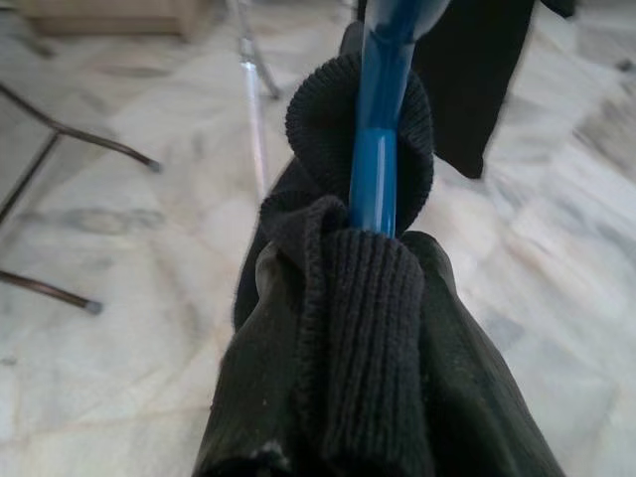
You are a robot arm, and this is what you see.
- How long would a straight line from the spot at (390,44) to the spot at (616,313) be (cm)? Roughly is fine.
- 95cm
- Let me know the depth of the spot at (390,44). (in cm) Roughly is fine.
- 7cm
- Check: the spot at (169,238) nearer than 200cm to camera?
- yes
